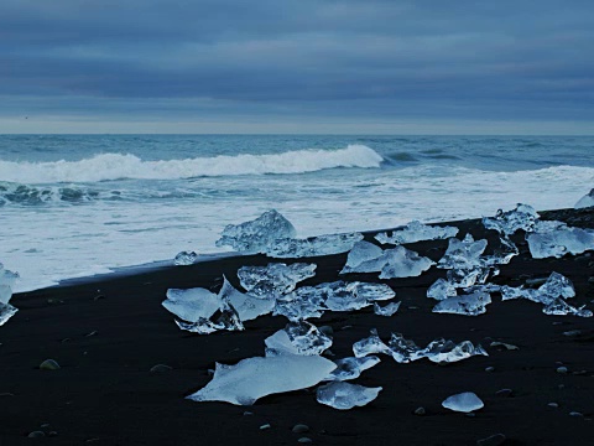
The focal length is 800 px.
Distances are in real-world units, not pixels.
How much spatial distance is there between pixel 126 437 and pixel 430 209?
32.6 feet

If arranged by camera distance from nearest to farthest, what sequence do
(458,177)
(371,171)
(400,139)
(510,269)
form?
1. (510,269)
2. (458,177)
3. (371,171)
4. (400,139)

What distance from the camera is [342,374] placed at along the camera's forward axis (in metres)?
3.11

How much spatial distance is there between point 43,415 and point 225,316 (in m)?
1.49

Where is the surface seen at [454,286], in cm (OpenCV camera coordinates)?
(96, 39, 493)

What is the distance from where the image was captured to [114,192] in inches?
644

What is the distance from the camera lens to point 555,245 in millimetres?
6238

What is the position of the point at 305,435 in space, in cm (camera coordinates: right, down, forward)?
(2, 66, 249)

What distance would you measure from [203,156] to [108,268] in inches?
1006

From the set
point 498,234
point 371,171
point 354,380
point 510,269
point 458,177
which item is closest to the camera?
point 354,380

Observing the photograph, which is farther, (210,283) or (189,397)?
(210,283)

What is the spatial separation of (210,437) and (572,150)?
146 feet

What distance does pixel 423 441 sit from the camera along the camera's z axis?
7.96ft

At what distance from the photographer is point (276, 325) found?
422 centimetres

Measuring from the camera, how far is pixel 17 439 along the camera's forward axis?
8.20ft

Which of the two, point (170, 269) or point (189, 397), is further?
point (170, 269)

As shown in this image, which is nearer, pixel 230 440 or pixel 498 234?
pixel 230 440

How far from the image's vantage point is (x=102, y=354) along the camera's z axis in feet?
12.1

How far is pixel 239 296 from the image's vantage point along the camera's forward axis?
4.40 metres

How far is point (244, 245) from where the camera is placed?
777cm

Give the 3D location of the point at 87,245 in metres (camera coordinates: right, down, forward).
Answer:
(-2.14, 0.23, 8.08)

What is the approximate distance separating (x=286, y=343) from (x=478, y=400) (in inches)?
37.6

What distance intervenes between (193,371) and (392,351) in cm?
84
